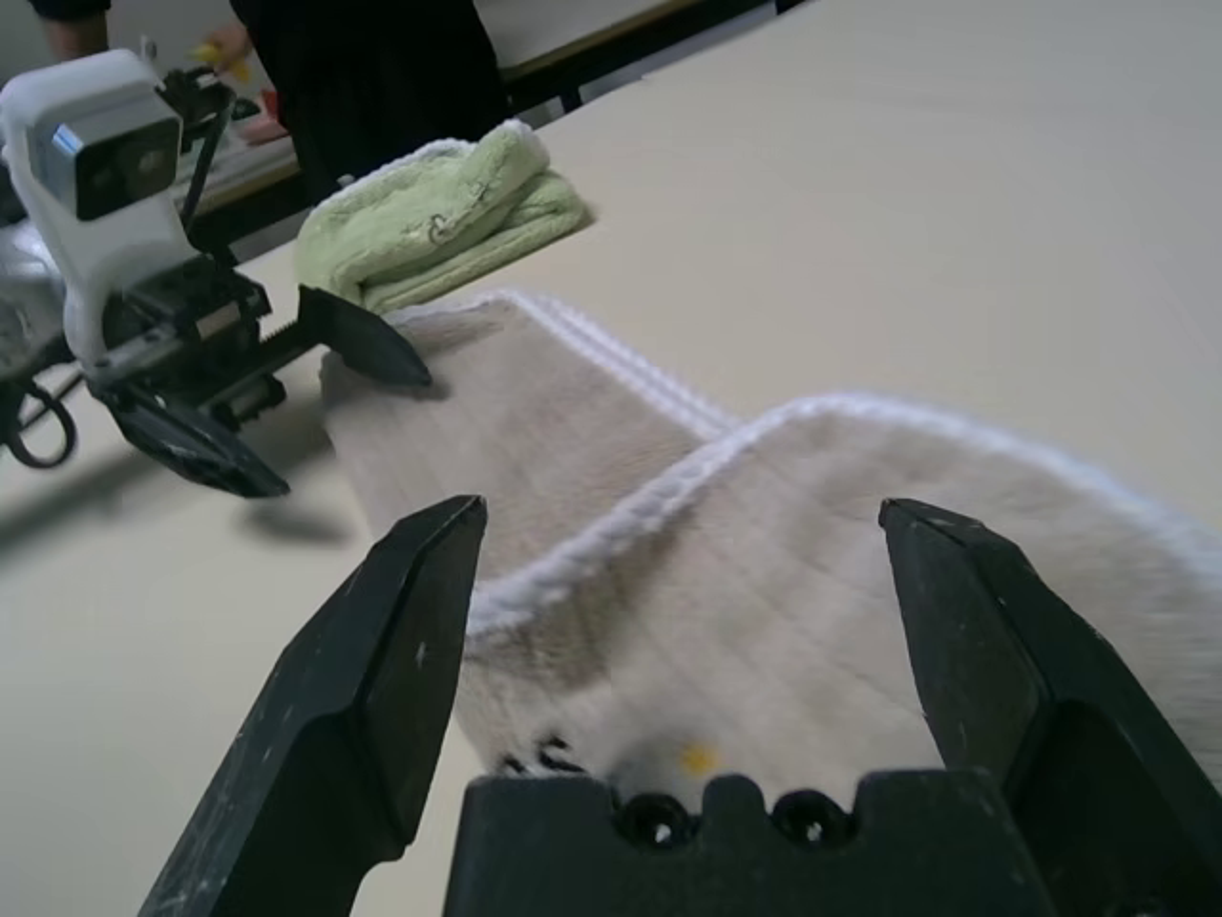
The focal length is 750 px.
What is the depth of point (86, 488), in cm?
37.4
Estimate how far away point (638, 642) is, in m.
0.192
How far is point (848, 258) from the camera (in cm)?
33.6
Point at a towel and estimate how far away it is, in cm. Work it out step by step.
Pixel: (455, 209)
Edges: (302, 282), (547, 165)
Apparent size = sqrt((547 - 302)^2 + (282 - 165)^2) = 272 px
Actual size: about 16.9 cm
Depth = focal length * actual size / apparent size = 750 * 16.9 / 272 = 46.6 cm
